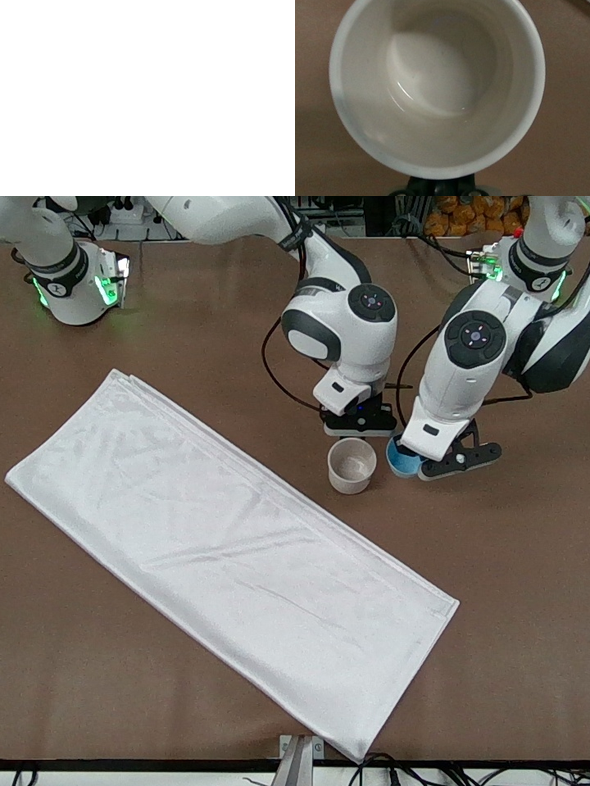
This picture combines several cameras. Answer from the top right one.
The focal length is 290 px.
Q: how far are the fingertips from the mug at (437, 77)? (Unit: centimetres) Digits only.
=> 5.7
